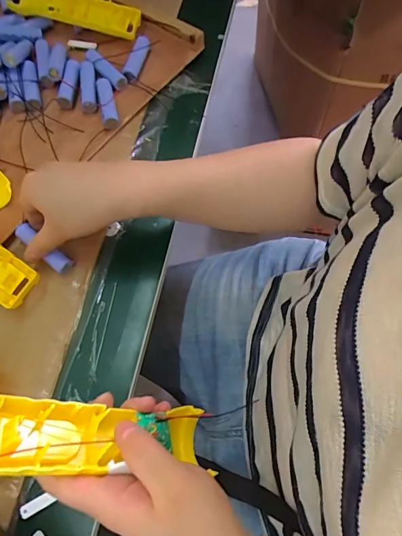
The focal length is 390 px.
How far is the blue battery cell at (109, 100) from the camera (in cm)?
45.8
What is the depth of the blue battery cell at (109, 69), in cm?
47.9
